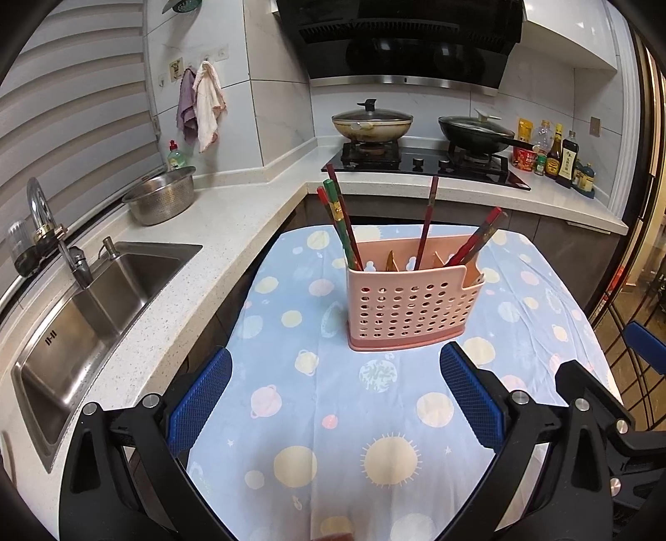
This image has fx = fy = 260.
Input: Report the depth value at the spot at pixel (286, 364). Answer in inches.
Output: 13.5 in
Input: Report the depth value at the spot at pixel (411, 72). Answer in inches.
Output: 33.3 in
Input: Report the depth value at the spot at pixel (275, 268). Answer in inches.
Output: 20.4 in
